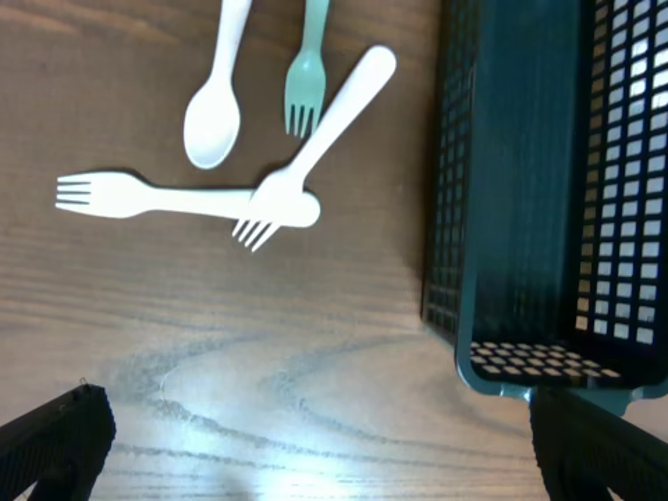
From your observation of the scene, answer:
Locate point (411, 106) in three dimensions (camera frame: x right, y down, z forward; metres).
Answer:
(0.052, -0.097, 0.308)

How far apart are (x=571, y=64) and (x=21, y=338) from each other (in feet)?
1.340

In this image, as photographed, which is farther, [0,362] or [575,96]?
[575,96]

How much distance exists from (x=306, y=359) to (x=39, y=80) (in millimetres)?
239

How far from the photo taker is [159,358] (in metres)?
0.278

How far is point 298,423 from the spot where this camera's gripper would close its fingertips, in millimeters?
216

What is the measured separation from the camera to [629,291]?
271mm

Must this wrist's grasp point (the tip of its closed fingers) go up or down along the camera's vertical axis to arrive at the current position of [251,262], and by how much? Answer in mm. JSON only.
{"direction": "up", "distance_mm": 26}

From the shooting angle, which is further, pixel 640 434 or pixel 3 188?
pixel 3 188

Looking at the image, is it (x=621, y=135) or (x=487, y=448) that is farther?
(x=487, y=448)

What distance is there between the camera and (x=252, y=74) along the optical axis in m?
0.288

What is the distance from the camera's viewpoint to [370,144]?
0.993 ft

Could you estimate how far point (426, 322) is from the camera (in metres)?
0.298

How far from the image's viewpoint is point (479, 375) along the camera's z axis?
0.746 feet

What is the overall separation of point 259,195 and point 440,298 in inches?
5.00

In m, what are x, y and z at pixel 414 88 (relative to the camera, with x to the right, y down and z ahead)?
(0.054, -0.110, 0.308)

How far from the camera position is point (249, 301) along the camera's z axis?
28.8 centimetres

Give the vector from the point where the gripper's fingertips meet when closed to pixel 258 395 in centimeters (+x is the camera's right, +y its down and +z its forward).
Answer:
(-4.4, 6.0, 19.5)

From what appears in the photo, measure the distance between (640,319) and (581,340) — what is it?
0.153ft

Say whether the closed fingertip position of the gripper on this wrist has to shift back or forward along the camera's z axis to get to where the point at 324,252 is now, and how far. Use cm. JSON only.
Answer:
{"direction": "forward", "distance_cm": 20.2}

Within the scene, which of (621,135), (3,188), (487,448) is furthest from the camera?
(487,448)

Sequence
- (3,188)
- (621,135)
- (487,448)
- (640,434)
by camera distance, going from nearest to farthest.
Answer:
1. (640,434)
2. (3,188)
3. (621,135)
4. (487,448)

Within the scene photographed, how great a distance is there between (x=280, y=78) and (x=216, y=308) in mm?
153

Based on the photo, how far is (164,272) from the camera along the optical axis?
27.8 centimetres

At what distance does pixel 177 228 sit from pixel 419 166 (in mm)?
165

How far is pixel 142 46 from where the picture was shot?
0.275 m

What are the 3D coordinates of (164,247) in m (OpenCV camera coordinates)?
(-0.106, -0.002, 0.278)
